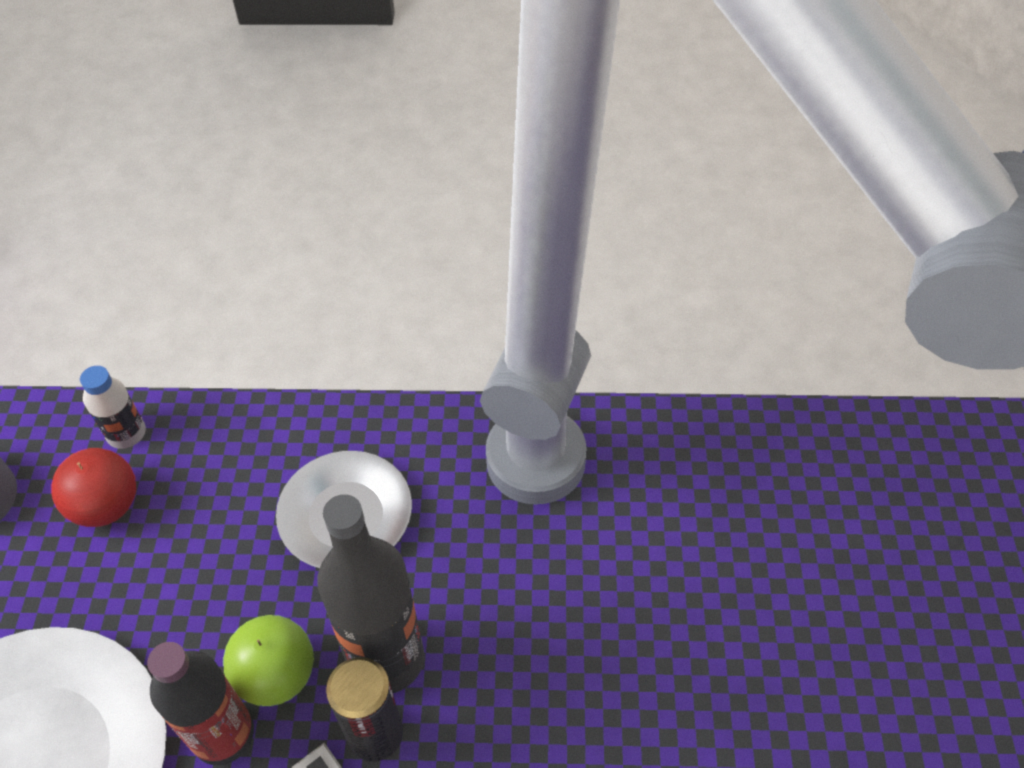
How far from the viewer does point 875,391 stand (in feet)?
7.383

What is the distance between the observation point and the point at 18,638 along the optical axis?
105.7 centimetres

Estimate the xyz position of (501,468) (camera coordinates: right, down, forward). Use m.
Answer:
(-0.011, 0.091, 1.142)

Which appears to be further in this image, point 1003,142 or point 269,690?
point 1003,142

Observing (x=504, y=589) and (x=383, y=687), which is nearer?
(x=383, y=687)

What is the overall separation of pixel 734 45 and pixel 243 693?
2451 millimetres

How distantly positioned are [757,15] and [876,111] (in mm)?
81

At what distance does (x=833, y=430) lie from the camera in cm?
120.5

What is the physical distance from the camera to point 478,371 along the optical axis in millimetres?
2297

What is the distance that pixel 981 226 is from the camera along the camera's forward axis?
566 mm

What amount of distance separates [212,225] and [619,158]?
3.335 feet

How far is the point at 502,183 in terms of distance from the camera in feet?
8.629

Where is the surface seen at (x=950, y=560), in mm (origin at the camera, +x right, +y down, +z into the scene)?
(458, 184, 1109)

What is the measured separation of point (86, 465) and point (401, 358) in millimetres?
1243

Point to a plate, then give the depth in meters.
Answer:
(334, 479), 1.170 meters

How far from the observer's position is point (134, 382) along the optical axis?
90.32 inches

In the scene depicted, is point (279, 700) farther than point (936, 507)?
No

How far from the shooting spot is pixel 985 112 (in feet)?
9.035
